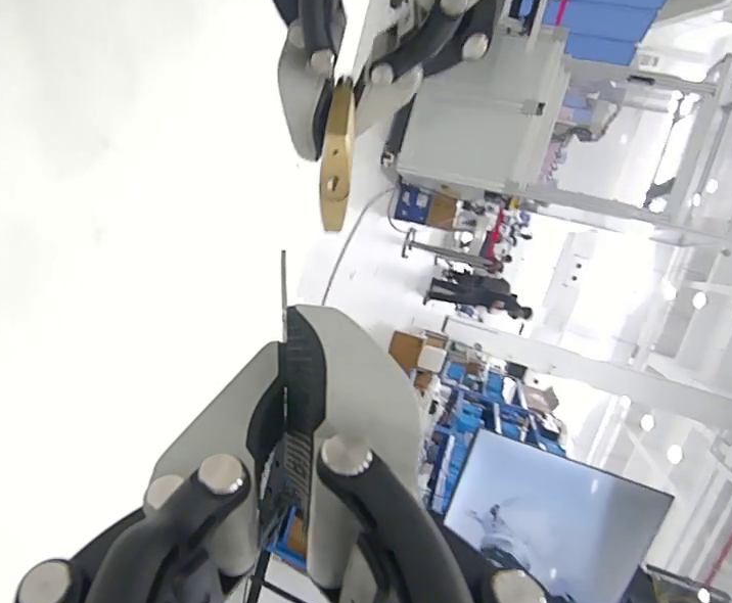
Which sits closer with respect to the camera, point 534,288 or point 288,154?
point 288,154

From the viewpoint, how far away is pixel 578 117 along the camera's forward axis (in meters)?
3.312

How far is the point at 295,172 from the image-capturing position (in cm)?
46.9

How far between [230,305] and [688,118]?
354.9 centimetres

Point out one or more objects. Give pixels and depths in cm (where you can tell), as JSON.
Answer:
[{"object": "small gold lock", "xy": [335, 165], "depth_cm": 19.0}, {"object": "key", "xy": [284, 288]}]

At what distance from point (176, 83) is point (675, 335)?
7.202m

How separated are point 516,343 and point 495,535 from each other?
13.004ft

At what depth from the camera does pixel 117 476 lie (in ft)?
1.053

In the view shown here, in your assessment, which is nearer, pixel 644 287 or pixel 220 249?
pixel 220 249

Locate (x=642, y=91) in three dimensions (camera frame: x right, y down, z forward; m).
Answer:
(1.564, -1.189, 3.137)

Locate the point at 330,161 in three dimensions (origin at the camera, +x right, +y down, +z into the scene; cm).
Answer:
(-1.2, -5.3, 19.0)

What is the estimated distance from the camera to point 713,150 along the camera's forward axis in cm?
327.1

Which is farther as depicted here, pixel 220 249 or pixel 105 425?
pixel 220 249

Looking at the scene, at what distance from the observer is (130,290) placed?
0.286 m

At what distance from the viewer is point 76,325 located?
0.250 meters

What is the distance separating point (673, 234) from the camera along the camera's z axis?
125.62 inches

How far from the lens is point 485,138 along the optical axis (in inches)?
127.82

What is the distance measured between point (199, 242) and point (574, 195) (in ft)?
10.367
